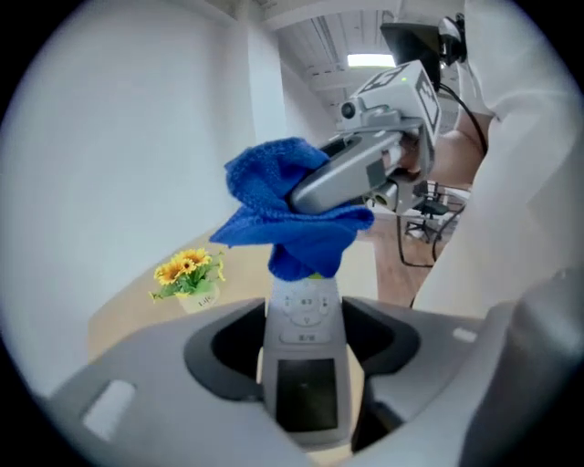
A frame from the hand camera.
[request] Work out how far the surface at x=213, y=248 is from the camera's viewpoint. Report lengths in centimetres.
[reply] About 63 cm from the camera.
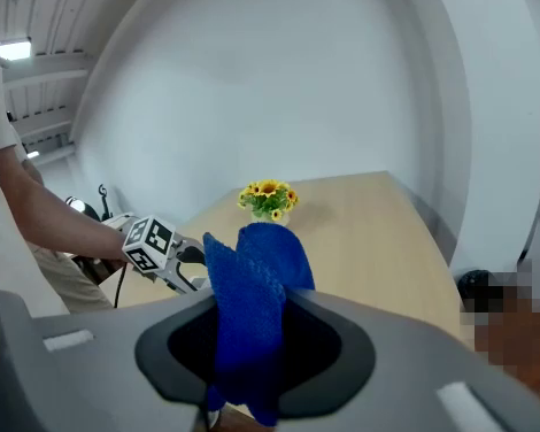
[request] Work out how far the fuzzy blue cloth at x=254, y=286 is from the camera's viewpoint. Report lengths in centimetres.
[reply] About 9 cm from the camera.
